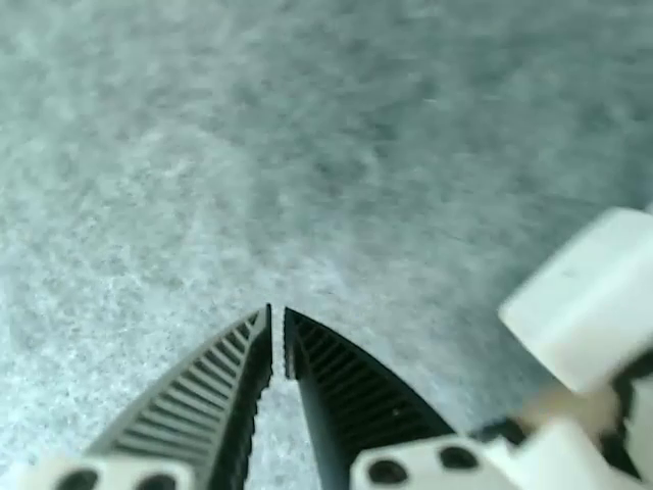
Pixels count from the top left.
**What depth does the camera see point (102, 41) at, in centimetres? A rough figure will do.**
14 centimetres.

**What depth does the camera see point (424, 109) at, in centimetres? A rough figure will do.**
13 centimetres.

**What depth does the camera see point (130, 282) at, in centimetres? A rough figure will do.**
16 centimetres.

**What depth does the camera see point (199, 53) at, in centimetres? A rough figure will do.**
14 centimetres.

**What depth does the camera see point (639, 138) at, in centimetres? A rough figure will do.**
13 centimetres.

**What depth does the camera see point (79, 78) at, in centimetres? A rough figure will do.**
14 centimetres.

